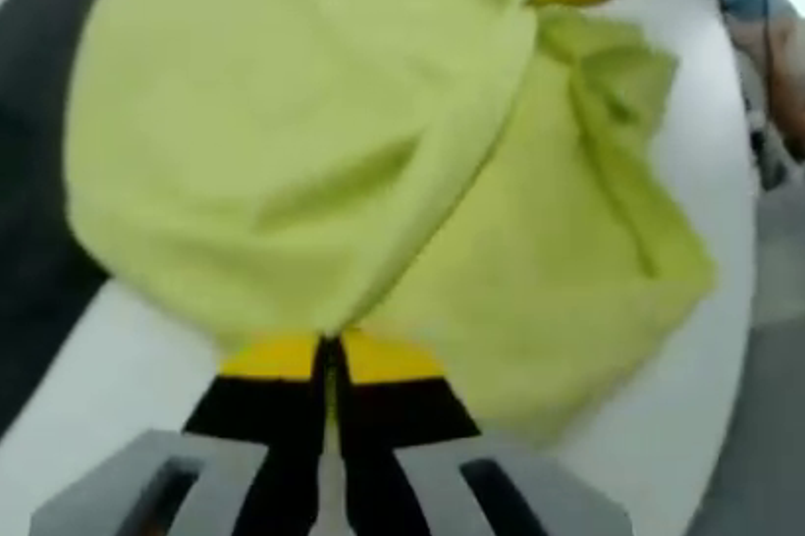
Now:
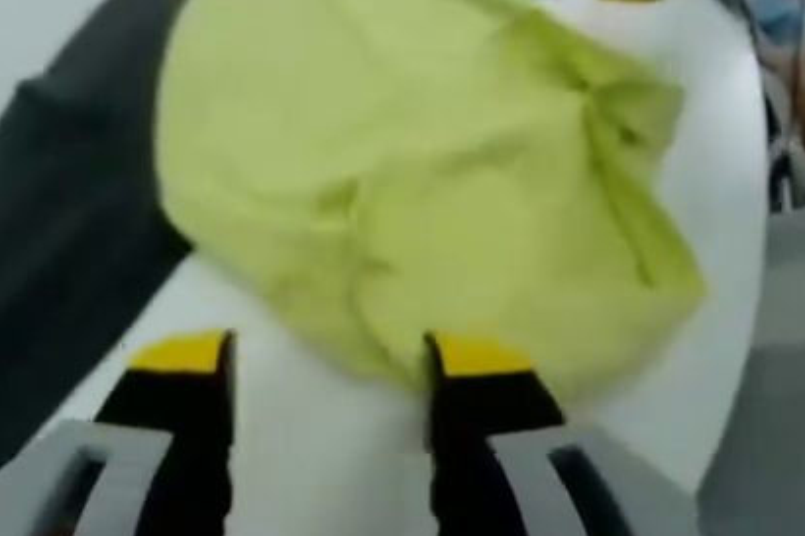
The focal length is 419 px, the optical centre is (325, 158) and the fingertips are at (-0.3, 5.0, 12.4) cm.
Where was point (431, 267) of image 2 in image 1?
[405, 276]
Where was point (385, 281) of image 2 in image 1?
[351, 299]
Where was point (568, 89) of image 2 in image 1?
[551, 60]
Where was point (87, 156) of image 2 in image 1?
out of view
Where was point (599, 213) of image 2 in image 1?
[591, 197]
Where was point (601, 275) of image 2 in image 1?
[597, 267]
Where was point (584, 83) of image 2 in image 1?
[568, 53]
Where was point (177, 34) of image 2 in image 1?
[97, 13]
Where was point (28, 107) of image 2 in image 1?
out of view
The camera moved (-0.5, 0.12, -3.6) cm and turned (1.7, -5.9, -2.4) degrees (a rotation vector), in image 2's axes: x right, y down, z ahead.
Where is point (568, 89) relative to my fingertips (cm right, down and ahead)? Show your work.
Match in image 1: (551, 60)
Lens distortion: too large to triangulate
Estimated depth ≈ 22.8 cm
Right of the camera ≈ 15.2 cm
Down from the camera ≈ -4.3 cm
From the fingertips = (right, down, depth) − fingertips = (15.2, -4.3, 22.8) − (-0.3, 5.0, 12.4) = (15.5, -9.3, 10.4) cm
Between the fingers? no
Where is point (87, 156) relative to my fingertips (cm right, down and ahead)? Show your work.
Match in image 1: out of view, so can't triangulate
Estimated depth ≈ 17.7 cm
Right of the camera ≈ -11.4 cm
Down from the camera ≈ -0.1 cm
From the fingertips = (right, down, depth) − fingertips = (-11.4, -0.1, 17.7) − (-0.3, 5.0, 12.4) = (-11.1, -5.1, 5.3) cm
Between the fingers? no
